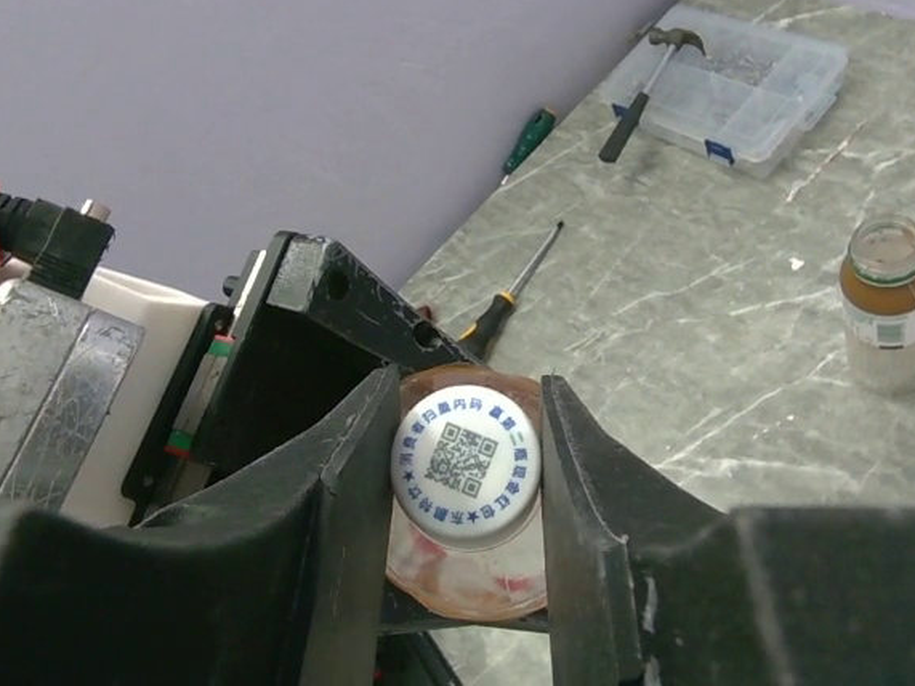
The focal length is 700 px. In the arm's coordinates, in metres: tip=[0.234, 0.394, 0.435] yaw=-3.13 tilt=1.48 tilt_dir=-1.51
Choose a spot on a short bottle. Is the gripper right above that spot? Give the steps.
Short bottle: pixel (886, 276)
Spot straight below the gripper: (777, 645)
Gap right in the image ≈ 0.118 m
Gap up in the image ≈ 0.162 m
Image right, in the arm's axes = (cos(yaw), sin(yaw)) = (cos(-3.13), sin(-3.13)) = (-1.000, -0.012)
Image up, in the arm's axes = (-sin(yaw), cos(yaw)) = (0.012, -1.000)
Move = gap right × image right + gap up × image up = 0.118 × (-1.000, -0.012) + 0.162 × (0.012, -1.000) = (-0.116, -0.163) m
New position = tip + move = (0.234, 0.394) + (-0.116, -0.163) = (0.118, 0.231) m
Length of the move = √((-0.116)² + (-0.163)²) = 0.200 m
Lined up (within 0.02 m)? 0.200 ≥ 0.02, so no
